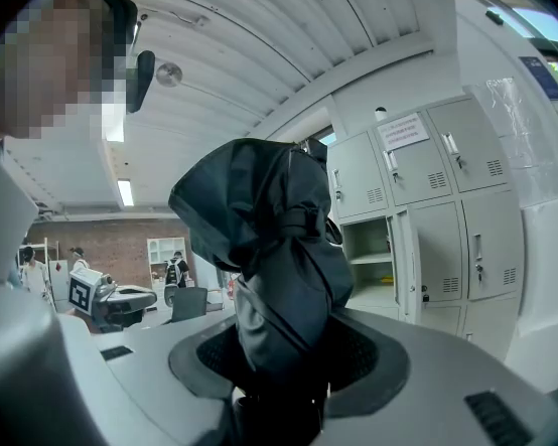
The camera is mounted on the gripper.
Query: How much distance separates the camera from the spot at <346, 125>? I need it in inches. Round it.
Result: Around 49 inches.
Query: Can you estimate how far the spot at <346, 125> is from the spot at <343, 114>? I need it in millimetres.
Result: Around 147 millimetres.
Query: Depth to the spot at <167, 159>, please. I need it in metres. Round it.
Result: Around 2.27 metres.
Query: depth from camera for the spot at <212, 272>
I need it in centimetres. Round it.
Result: Around 371 centimetres.
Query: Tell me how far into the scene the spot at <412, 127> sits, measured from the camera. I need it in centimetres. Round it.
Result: Around 53 centimetres.
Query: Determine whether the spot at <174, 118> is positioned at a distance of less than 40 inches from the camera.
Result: No.
